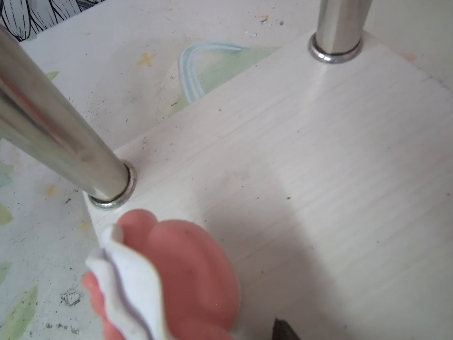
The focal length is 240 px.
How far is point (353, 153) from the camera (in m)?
0.122
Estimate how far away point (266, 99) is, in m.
0.145
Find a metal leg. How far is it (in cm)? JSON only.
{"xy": [335, 43], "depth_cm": 14.0}
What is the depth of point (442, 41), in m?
0.212
